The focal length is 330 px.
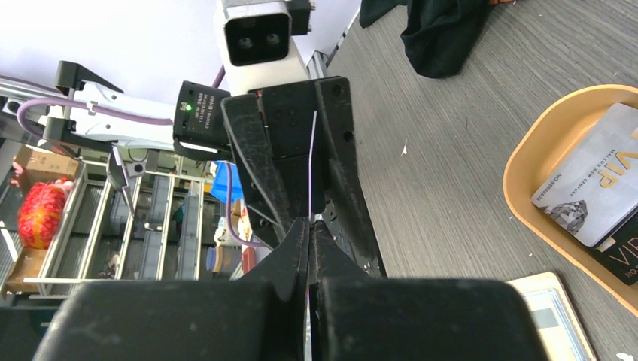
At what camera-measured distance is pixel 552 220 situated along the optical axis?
243 millimetres

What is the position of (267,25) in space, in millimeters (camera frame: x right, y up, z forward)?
(-29, 99, 201)

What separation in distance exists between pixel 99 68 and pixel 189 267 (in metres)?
3.448

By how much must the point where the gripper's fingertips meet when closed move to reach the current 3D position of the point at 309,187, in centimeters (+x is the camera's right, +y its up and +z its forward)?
(-0.1, 1.6, 8.3)

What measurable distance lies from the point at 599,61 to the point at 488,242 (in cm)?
16.5

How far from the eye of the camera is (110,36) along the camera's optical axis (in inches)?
24.62

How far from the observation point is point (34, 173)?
3653 millimetres

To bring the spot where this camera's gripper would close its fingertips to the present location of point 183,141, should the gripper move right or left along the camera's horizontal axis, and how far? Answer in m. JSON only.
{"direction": "left", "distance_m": 0.117}

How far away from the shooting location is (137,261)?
3.660m

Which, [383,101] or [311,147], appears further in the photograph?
[383,101]

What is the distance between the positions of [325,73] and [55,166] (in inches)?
170.54

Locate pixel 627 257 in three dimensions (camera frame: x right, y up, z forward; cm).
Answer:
(19.2, -4.5, 19.8)

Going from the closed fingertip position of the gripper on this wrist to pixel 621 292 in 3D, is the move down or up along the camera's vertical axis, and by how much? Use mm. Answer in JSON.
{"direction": "down", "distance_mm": 44}

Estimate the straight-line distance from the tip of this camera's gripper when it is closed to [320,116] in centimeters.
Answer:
9.7

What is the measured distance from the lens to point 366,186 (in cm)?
48.7

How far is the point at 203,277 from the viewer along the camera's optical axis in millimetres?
3678

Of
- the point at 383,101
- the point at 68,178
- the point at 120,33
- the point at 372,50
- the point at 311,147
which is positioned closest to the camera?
the point at 311,147

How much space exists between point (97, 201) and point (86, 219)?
0.267 meters

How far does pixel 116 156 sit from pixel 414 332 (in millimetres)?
851

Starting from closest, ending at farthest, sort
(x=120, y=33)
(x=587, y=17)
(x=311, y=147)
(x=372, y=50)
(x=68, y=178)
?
(x=311, y=147), (x=587, y=17), (x=372, y=50), (x=120, y=33), (x=68, y=178)

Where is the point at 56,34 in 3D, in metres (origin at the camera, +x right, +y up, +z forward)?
(-0.483, 0.281, 0.601)

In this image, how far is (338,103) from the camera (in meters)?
0.216

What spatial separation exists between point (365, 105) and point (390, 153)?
0.117 m

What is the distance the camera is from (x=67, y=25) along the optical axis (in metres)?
0.594

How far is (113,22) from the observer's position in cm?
60.7

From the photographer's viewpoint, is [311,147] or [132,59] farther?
[132,59]
